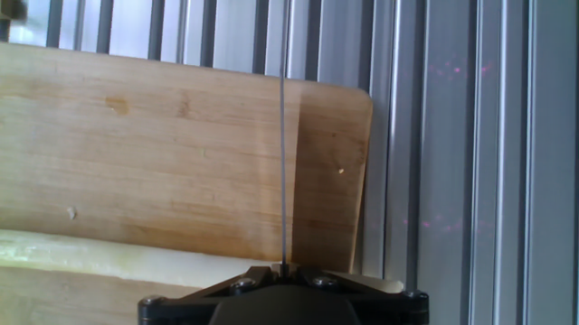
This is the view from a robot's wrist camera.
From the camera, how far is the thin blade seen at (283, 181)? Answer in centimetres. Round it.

28 centimetres

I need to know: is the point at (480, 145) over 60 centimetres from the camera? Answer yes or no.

no

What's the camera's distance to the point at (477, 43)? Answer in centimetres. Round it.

30 centimetres

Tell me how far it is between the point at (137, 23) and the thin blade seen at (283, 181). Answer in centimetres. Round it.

16 centimetres

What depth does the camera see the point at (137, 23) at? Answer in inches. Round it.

12 inches

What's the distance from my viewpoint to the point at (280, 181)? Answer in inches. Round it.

11 inches

